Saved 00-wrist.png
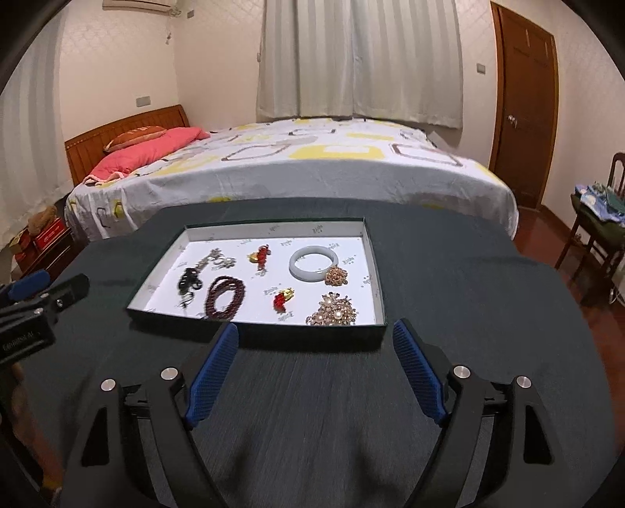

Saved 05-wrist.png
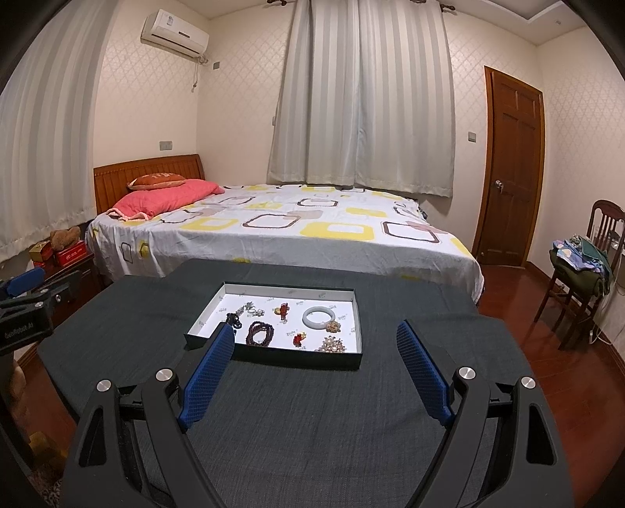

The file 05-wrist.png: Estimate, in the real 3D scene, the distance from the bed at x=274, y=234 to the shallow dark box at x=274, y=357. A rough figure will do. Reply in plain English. Somewhere around 20 in.
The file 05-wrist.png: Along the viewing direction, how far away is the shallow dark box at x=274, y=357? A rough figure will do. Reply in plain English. Maybe 15 in.
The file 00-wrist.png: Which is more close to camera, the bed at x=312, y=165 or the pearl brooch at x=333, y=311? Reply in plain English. The nearer one is the pearl brooch.
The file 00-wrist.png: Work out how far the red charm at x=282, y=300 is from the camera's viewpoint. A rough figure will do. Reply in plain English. Maybe 11 in.
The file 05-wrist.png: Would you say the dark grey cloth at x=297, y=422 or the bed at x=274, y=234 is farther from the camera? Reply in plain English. Farther: the bed
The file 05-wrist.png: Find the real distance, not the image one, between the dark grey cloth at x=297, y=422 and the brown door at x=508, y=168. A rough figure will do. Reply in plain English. About 101 in, straight-line.
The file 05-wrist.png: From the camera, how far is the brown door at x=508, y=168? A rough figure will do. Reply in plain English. Estimated at 63 in.
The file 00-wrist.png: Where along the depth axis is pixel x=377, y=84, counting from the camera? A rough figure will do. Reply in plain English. Roughly 54 in from the viewpoint.
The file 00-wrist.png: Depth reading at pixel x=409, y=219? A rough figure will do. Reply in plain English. 18 in, roughly.
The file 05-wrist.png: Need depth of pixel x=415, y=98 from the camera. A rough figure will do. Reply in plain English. Roughly 61 in from the viewpoint.
